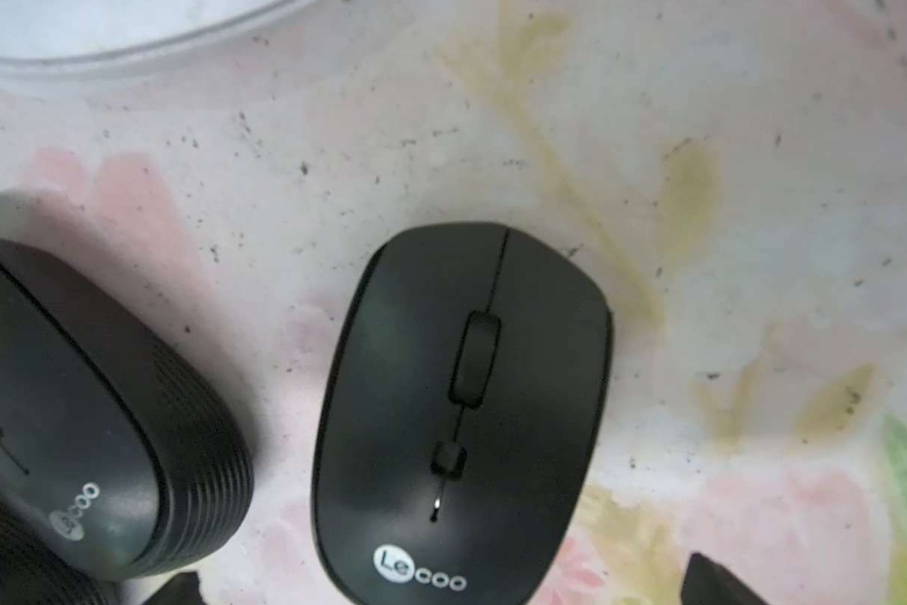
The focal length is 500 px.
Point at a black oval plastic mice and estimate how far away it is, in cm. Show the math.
Location: (475, 342)
Endpoints: (325, 397), (589, 458)
Apparent size = sqrt((589 - 325)**2 + (458 - 397)**2) = 271 px
Actual size ~ 5.7 cm
Distance = focal length * actual size / apparent size = 500 * 5.7 / 271 = 10.5 cm
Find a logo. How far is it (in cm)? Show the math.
Location: (396, 567)
Endpoints: (374, 554), (453, 591)
Apparent size = sqrt((453 - 374)**2 + (591 - 554)**2) = 87 px
Actual size ~ 2.0 cm
Distance = focal length * actual size / apparent size = 500 * 2.0 / 87 = 11.5 cm
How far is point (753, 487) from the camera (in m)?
0.124
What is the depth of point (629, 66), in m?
0.098
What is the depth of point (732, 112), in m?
0.097
